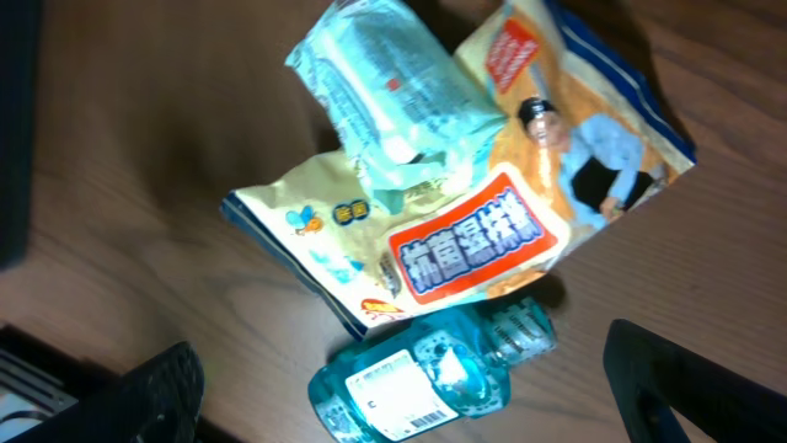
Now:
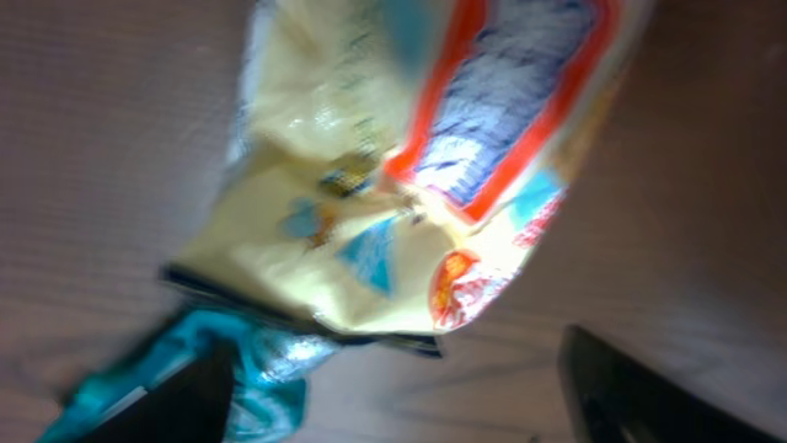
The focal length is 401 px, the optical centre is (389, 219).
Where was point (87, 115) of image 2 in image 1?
hidden
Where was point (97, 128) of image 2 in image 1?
hidden
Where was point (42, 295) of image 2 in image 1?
hidden
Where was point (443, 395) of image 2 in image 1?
out of view
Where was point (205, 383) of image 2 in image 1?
on the gripper
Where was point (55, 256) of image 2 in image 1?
hidden
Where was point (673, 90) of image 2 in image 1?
out of view
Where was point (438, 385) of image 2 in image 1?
out of view
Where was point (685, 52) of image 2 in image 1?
out of view
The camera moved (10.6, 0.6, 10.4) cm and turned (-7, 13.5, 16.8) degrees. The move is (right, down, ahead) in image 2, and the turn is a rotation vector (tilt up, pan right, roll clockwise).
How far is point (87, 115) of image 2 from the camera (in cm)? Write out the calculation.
Match in image 1: hidden, so can't triangulate
Estimated depth ≈ 14.8 cm
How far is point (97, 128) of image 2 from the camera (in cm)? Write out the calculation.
Match in image 1: hidden, so can't triangulate
Estimated depth ≈ 15.1 cm
